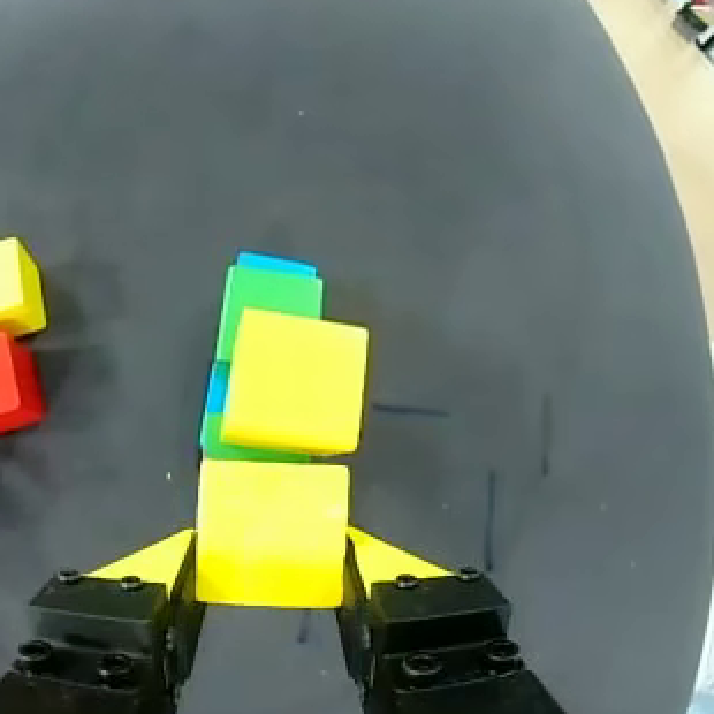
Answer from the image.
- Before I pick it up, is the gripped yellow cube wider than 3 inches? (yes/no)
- no
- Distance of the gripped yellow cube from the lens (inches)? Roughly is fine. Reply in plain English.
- That's 4 inches.
